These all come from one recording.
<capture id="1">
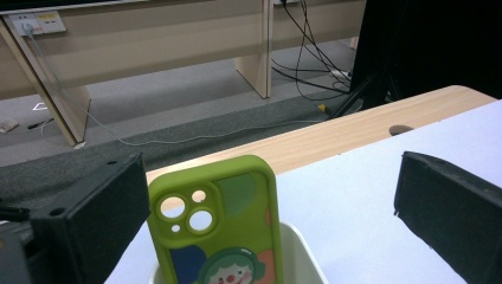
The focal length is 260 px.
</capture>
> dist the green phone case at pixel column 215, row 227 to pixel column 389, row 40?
Pixel column 389, row 40 lies at a distance from the green phone case at pixel column 215, row 227 of about 140.5 cm.
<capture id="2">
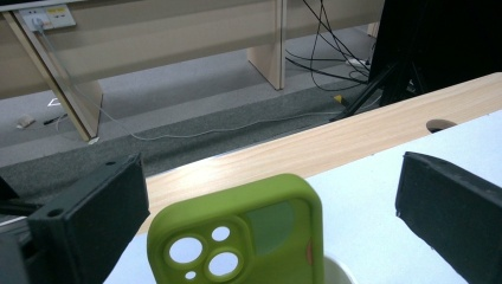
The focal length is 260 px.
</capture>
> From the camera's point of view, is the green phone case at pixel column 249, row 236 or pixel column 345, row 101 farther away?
Of the two, pixel column 345, row 101 and the green phone case at pixel column 249, row 236, the farther is pixel column 345, row 101.
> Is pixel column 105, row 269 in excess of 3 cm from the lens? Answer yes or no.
yes
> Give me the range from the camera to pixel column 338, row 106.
Pixel column 338, row 106 is at a depth of 157.2 cm.
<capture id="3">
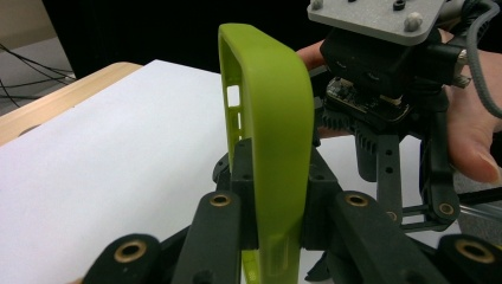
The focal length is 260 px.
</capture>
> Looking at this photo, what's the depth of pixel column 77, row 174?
The z-distance from the camera to pixel column 77, row 174 is 27.8 cm.
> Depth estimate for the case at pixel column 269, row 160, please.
The depth of the case at pixel column 269, row 160 is 6.4 cm.
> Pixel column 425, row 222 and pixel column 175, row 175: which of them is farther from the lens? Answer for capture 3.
Given pixel column 425, row 222 and pixel column 175, row 175, the farther one from the lens is pixel column 175, row 175.
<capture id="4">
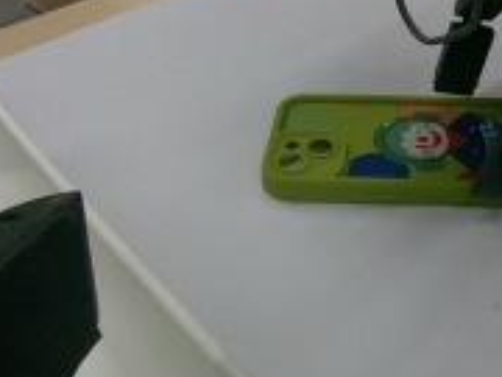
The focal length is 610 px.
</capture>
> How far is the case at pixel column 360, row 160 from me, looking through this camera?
Along the camera's viewing axis, the case at pixel column 360, row 160 is 29.2 cm out.
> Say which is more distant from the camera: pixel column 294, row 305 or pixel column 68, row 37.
Of pixel column 294, row 305 and pixel column 68, row 37, the camera is farther from pixel column 68, row 37.
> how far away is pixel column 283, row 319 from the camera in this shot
Pixel column 283, row 319 has a depth from the camera of 23.9 cm.
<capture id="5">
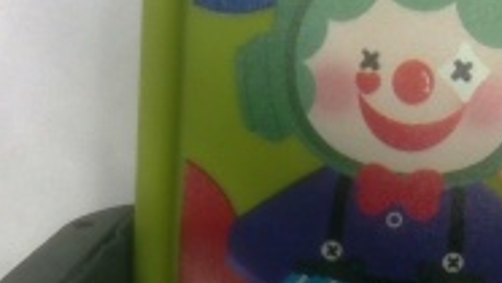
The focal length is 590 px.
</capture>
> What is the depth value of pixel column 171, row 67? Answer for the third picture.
Looking through the camera, pixel column 171, row 67 is about 48.9 cm away.
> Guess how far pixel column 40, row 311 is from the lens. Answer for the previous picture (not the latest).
The camera is separated from pixel column 40, row 311 by 8.1 cm.
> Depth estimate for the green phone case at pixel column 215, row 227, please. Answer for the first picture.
In camera coordinates, the green phone case at pixel column 215, row 227 has a depth of 15.0 cm.
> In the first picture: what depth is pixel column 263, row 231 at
Along the camera's viewing axis, pixel column 263, row 231 is 16.4 cm out.
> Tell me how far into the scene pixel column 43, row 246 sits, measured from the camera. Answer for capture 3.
The camera's distance to pixel column 43, row 246 comes out to 21.4 cm.
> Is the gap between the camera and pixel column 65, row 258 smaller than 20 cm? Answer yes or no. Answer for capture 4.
yes
